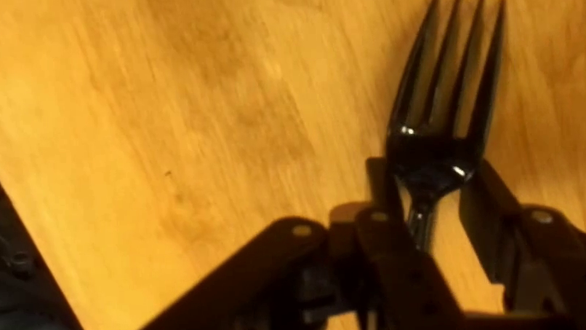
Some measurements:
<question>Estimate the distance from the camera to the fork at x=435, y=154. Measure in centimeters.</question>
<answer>14.8cm</answer>
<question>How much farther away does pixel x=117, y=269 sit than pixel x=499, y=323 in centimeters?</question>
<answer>14.9cm</answer>
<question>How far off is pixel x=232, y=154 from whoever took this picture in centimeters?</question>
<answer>19.7cm</answer>
